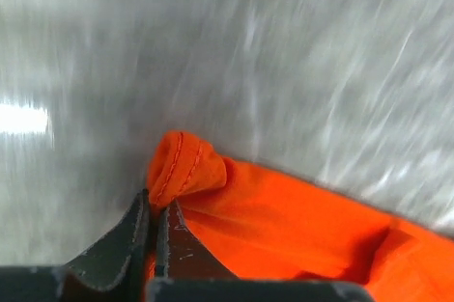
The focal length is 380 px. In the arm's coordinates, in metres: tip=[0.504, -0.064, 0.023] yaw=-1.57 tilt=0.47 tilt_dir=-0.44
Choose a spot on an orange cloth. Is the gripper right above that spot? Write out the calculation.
Orange cloth: pixel (273, 227)
Going straight down, the gripper lands at: (156, 193)
Error right in the picture ≈ 0.051 m
Error up in the picture ≈ -0.019 m
Picture right, in the arm's axes = (cos(yaw), sin(yaw)) = (cos(-1.57), sin(-1.57)) = (0.001, -1.000)
Picture up, in the arm's axes = (-sin(yaw), cos(yaw)) = (1.000, 0.001)
Move = error right · picture right + error up · picture up = 0.051 · (0.001, -1.000) + (-0.019) · (1.000, 0.001) = (-0.019, -0.051) m
Goal = tip + move = (0.504, -0.064) + (-0.019, -0.051) = (0.485, -0.115) m
Distance to move = √((-0.019)² + (-0.051)²) = 0.054 m
Lined up (within 0.02 m)? 0.054 ≥ 0.02, so no
